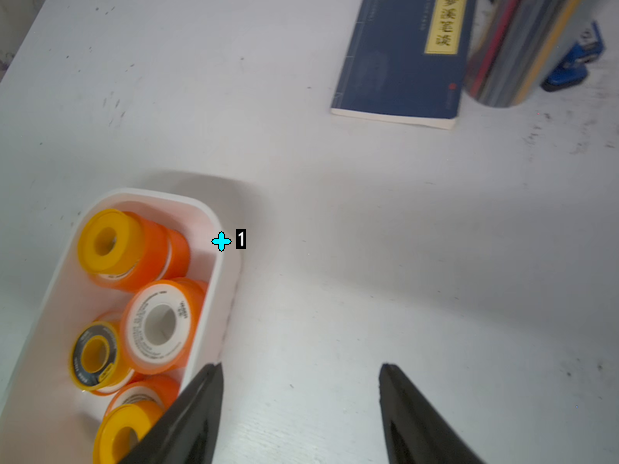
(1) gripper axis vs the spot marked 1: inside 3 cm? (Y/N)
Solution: N
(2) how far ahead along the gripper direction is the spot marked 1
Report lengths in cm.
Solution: 12.6 cm
